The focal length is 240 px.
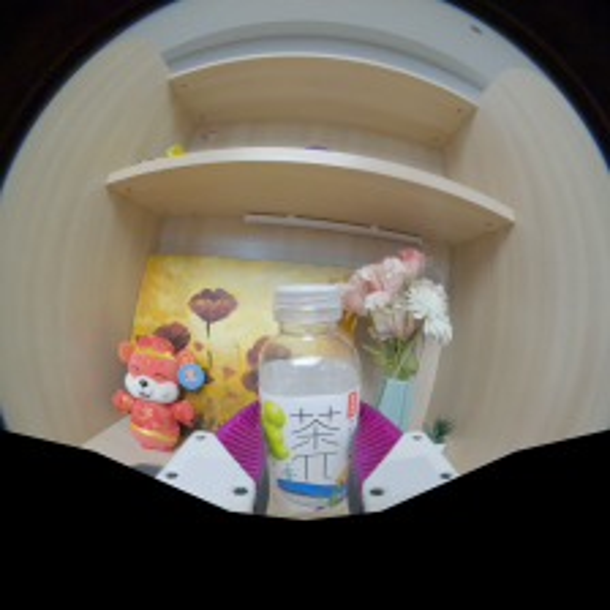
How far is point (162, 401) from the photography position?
33.7 centimetres

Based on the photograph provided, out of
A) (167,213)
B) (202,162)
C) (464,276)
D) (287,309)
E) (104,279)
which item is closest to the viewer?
(287,309)

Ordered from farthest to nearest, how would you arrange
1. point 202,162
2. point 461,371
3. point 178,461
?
point 461,371 → point 202,162 → point 178,461

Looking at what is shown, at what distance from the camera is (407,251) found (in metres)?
0.344

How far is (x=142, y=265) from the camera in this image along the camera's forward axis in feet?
1.545

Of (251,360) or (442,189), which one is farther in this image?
(251,360)

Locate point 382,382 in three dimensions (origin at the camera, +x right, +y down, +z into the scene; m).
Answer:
(0.140, 0.142, 0.402)

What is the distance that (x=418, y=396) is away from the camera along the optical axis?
529 millimetres

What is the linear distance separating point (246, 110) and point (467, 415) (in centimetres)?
90.4

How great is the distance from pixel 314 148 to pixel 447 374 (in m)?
0.629

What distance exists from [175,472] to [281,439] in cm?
5.9

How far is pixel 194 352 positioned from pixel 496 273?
61.1 centimetres

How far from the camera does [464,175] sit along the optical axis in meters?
0.414

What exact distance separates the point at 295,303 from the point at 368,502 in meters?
0.093

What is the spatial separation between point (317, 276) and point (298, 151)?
0.258m

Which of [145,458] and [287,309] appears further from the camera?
[145,458]

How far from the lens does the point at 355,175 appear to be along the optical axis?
0.289 meters

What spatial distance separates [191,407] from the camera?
37.4 cm

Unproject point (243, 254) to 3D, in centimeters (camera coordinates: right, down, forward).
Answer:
(-14.0, -11.2, 52.0)

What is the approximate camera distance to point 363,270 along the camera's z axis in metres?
0.358

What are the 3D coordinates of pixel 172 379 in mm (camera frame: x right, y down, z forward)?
(-239, 136, 365)

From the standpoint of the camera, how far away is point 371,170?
272 mm

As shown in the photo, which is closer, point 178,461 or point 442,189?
point 178,461
